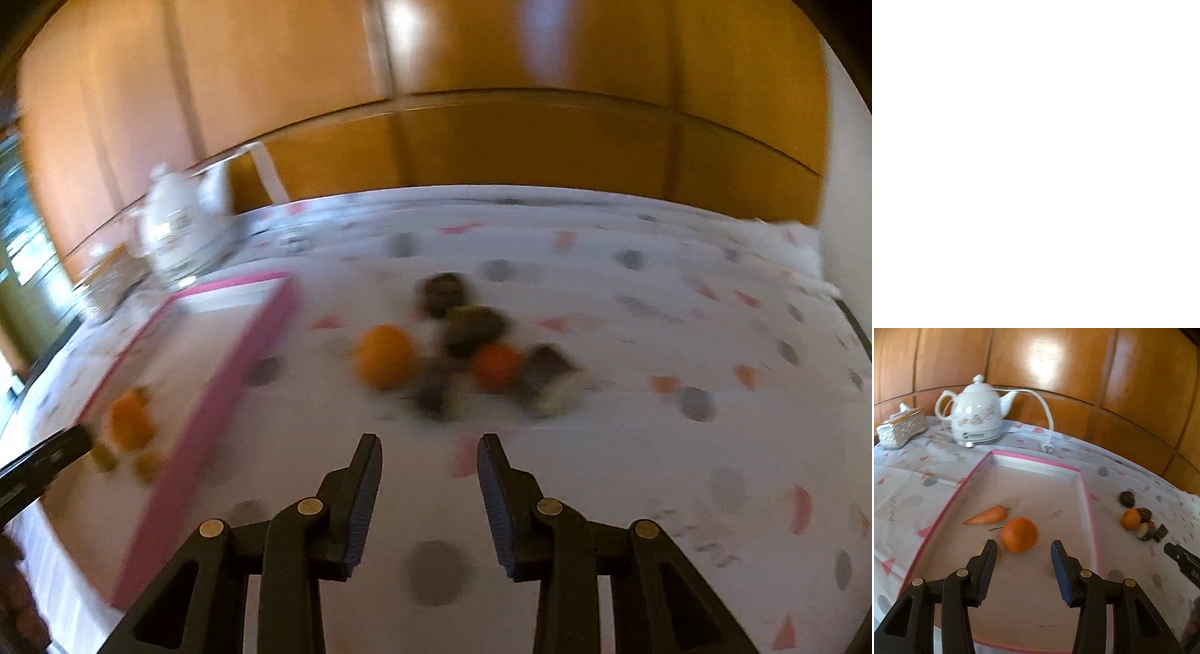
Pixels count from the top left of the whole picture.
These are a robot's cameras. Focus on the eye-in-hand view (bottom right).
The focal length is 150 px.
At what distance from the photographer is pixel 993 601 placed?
0.389 ft

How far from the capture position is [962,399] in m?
0.306

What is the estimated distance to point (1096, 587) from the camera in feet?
0.206

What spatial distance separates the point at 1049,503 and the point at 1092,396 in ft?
1.304

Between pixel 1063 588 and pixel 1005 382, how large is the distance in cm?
55.3

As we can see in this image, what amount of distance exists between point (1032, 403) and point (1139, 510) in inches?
17.20

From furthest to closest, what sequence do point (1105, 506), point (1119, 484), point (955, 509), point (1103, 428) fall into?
1. point (1103, 428)
2. point (1119, 484)
3. point (1105, 506)
4. point (955, 509)

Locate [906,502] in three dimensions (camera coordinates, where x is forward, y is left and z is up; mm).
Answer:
(186, 214, -15)

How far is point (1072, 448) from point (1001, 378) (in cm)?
33.7

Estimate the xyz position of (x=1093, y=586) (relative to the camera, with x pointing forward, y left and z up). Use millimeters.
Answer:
(64, -30, -48)

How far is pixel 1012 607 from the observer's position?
0.118 m

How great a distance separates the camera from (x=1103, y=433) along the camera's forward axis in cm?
47.7

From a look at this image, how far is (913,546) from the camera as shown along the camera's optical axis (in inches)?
5.39

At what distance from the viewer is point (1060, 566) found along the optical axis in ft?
0.285

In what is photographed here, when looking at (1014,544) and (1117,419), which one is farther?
(1117,419)

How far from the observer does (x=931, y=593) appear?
0.051m

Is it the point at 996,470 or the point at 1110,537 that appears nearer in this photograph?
the point at 1110,537

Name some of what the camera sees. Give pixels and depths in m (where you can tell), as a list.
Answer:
- silver tissue box (901, 428): 0.309 m
- carrot (989, 515): 0.185 m
- pink-rimmed tray (1061, 495): 0.270 m
- small yellowish fruit (998, 552)
- white electric kettle (976, 413): 0.321 m
